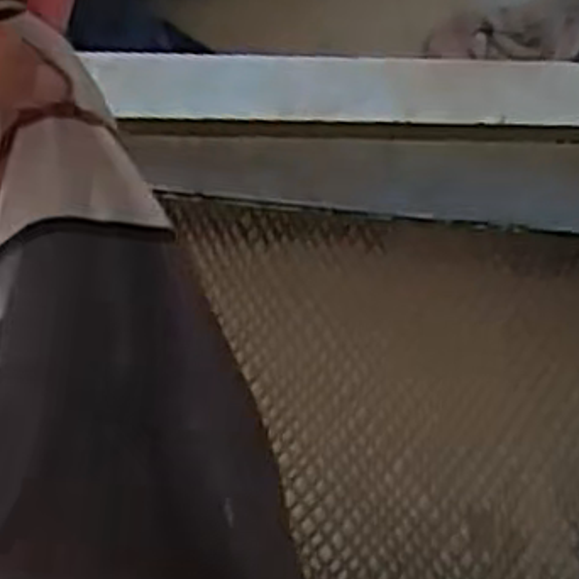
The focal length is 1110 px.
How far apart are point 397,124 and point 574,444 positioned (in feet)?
0.525

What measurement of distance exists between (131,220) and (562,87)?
215mm

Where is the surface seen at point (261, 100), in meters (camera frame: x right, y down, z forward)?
(-0.011, -0.081, 0.492)

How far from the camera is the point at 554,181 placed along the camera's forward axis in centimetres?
50.6

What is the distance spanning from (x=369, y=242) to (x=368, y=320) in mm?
43

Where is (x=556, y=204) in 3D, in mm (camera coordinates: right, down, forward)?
(126, -40, 518)

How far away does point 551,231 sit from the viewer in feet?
1.760

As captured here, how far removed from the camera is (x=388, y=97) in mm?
486

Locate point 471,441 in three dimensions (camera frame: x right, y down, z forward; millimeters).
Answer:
(79, 66, 475)

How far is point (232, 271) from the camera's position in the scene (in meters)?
0.512

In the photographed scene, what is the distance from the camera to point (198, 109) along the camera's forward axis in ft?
1.613

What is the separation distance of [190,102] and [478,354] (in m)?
0.168

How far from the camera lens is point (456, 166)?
1.662 ft

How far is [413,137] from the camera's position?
49.3 cm

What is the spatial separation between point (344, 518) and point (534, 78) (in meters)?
0.210

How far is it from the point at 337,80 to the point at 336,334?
112 mm

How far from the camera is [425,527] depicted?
17.82 inches

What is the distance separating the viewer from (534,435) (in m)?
0.478
